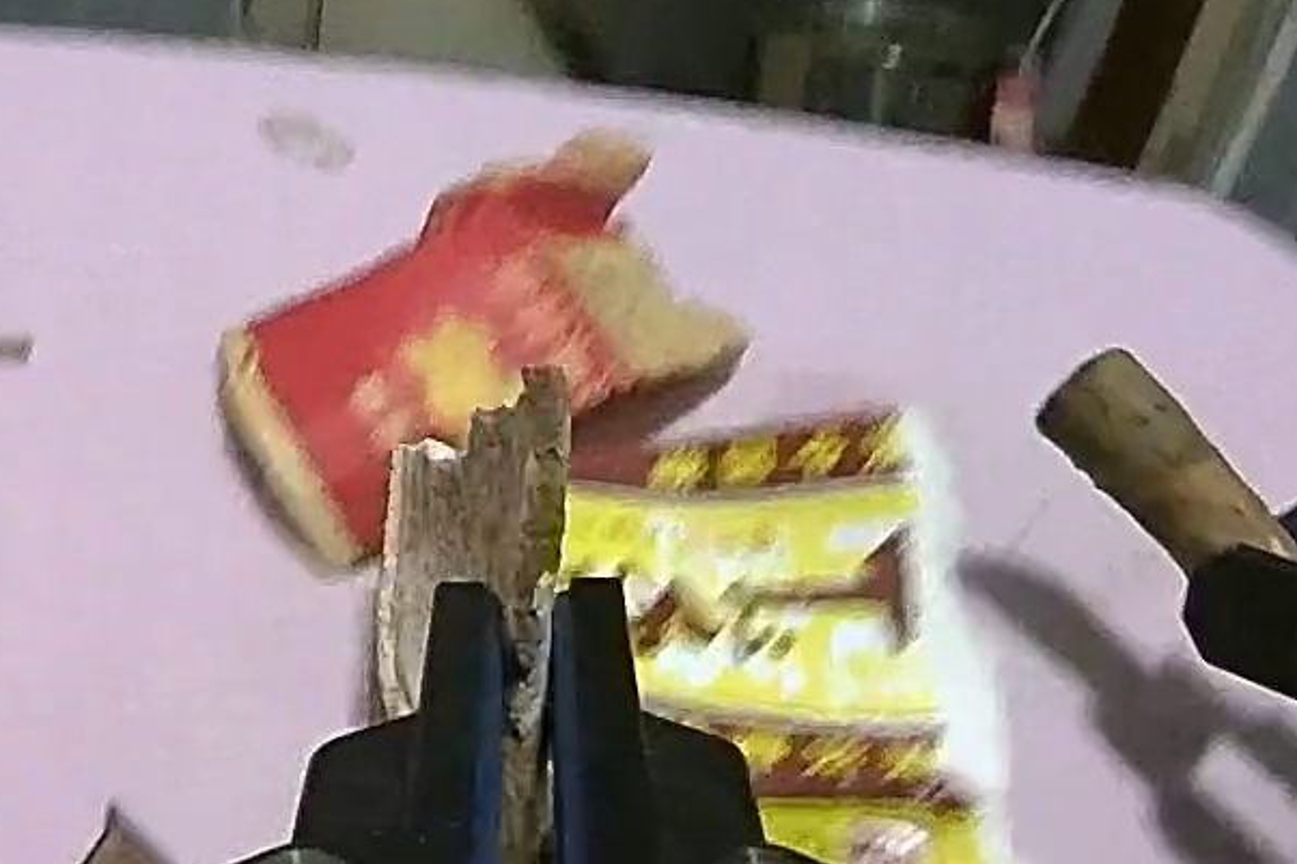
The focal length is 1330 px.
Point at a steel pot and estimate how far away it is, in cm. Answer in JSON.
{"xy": [880, 59], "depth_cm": 102.4}
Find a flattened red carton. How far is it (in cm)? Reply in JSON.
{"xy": [479, 339], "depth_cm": 20.7}
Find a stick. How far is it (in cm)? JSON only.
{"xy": [1149, 449], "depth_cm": 18.2}
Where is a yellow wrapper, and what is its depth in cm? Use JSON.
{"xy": [781, 640], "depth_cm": 17.0}
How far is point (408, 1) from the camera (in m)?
1.49
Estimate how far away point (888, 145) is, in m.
0.35
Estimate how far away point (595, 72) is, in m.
1.31
